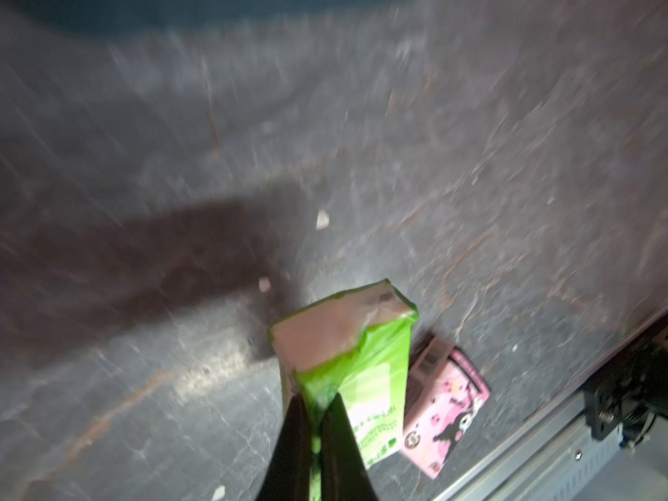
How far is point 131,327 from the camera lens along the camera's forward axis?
0.129 m

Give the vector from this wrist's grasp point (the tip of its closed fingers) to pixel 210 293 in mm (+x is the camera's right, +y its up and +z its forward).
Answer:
(-58, 29, 49)

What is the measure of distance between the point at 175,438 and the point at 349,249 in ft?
0.447

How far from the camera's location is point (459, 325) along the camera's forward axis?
228mm

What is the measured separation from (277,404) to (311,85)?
0.173 meters

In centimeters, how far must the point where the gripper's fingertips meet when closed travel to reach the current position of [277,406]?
8.6

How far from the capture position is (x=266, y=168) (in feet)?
0.489

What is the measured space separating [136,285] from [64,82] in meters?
0.085

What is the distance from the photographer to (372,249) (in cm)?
18.4

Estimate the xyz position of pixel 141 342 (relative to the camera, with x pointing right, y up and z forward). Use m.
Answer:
(-0.095, -0.042, 0.132)

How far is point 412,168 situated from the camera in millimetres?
191

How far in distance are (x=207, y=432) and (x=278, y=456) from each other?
112 millimetres

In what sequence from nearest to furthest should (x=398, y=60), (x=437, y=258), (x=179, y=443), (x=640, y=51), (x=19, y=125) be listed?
(x=19, y=125) → (x=179, y=443) → (x=398, y=60) → (x=437, y=258) → (x=640, y=51)

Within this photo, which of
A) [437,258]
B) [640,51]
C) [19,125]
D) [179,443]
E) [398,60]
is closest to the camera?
[19,125]

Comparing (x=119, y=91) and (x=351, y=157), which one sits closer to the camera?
(x=119, y=91)

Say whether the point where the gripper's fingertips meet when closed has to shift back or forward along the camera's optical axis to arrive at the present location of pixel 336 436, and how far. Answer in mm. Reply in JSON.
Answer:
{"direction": "back", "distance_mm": 22}

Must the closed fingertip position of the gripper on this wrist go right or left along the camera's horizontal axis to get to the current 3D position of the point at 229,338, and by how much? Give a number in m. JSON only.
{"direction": "left", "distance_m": 0.051}

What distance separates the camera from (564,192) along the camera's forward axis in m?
0.268

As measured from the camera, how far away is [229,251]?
145 mm

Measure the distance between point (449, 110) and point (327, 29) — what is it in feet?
0.317

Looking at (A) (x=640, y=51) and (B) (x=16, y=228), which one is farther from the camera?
(A) (x=640, y=51)

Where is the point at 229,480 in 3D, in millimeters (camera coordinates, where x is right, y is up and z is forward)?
(-61, -125, 160)

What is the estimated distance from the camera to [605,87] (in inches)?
10.87

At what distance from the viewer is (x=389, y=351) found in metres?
0.102

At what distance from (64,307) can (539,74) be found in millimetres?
343

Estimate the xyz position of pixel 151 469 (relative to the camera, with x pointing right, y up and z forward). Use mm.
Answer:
(-95, -106, 141)

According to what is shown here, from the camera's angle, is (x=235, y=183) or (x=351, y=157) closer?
(x=235, y=183)
